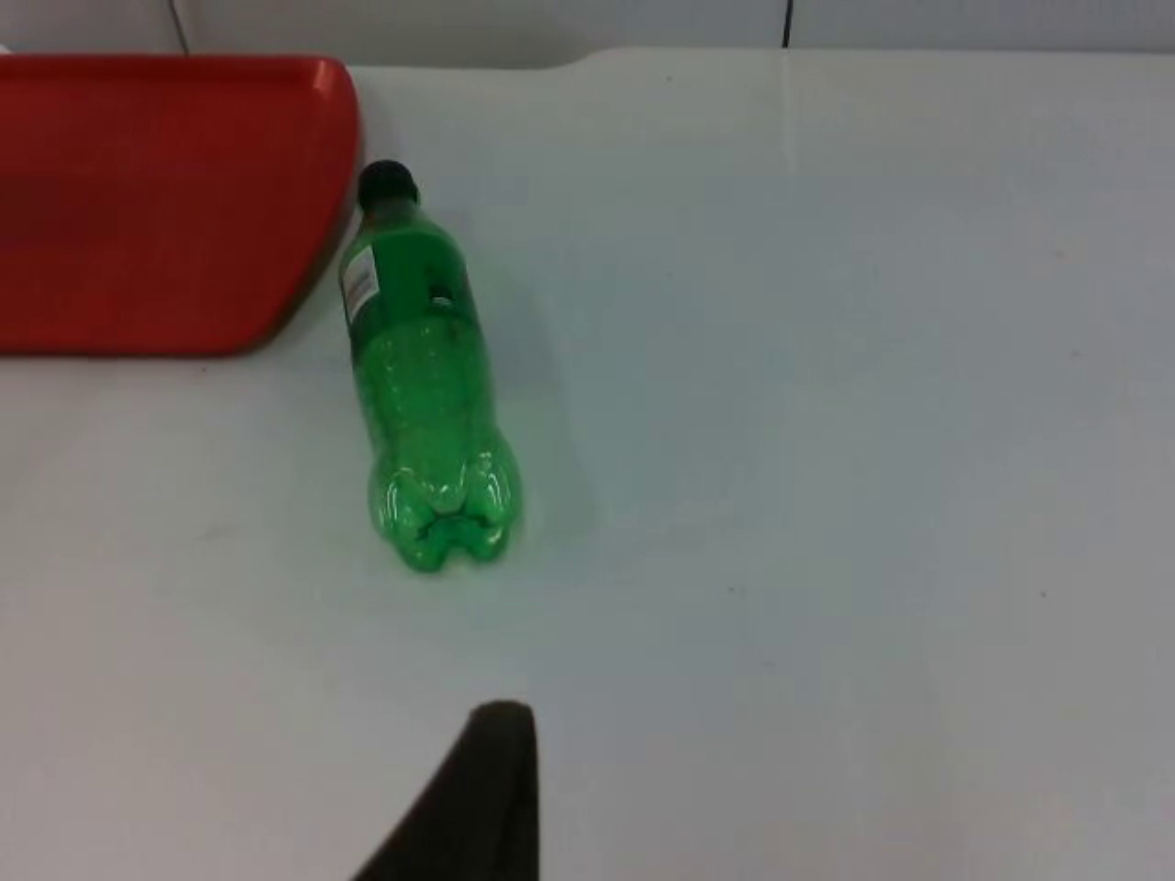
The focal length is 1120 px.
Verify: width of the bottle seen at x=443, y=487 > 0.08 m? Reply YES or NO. NO
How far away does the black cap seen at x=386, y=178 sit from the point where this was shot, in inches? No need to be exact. Around 23 in
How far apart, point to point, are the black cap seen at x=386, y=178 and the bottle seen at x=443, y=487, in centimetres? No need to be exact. Around 21 cm
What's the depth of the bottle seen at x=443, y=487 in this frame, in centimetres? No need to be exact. Around 45 cm
